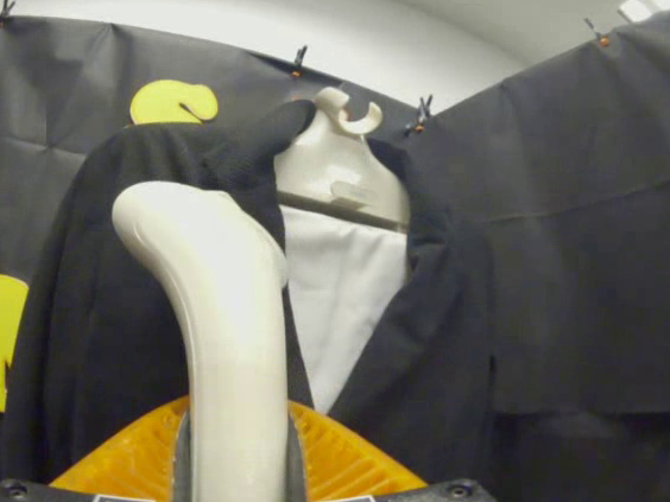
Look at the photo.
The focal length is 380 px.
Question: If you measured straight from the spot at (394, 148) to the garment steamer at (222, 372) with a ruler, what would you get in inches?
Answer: About 12.4 inches

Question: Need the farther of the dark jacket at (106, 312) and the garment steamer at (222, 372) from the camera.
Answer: The dark jacket

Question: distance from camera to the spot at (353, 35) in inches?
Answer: About 49.5 inches

